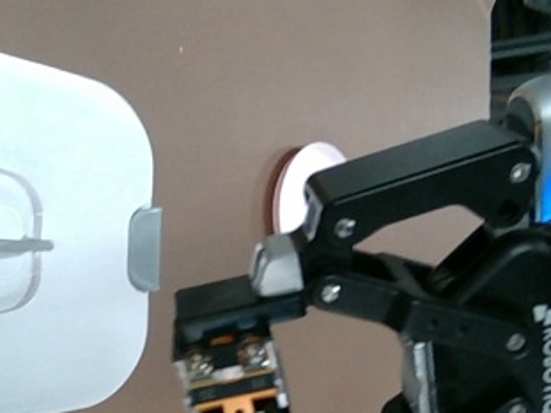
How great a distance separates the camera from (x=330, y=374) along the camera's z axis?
992 mm

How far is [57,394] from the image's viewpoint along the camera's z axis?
0.471 metres

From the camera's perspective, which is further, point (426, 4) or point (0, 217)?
point (426, 4)

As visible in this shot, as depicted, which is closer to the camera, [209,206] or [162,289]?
[162,289]

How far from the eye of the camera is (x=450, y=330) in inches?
9.48

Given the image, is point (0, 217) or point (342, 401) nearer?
point (0, 217)

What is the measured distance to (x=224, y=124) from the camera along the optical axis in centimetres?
82.1

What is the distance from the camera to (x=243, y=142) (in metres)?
0.849

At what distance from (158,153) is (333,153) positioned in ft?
1.032

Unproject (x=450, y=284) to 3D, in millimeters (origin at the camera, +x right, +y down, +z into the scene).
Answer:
(64, 29, 253)

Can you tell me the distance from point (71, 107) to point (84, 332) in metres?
0.159

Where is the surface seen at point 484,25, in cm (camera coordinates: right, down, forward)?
(40.1, -34.2, 139.8)

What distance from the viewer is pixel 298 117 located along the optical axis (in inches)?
36.74

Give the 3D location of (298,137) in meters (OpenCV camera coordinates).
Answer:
(0.029, -0.089, 0.933)

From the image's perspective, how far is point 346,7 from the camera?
1.023m

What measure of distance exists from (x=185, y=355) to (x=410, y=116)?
39.01 inches

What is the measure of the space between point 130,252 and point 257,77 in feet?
1.354

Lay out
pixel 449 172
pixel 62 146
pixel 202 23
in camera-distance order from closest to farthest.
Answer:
1. pixel 449 172
2. pixel 62 146
3. pixel 202 23

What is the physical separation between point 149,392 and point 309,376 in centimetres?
29.7

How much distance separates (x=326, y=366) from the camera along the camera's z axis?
98.3 centimetres

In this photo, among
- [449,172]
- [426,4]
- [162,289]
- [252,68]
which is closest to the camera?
[449,172]

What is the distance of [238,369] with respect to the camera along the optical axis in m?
0.233

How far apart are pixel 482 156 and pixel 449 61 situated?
110.0cm
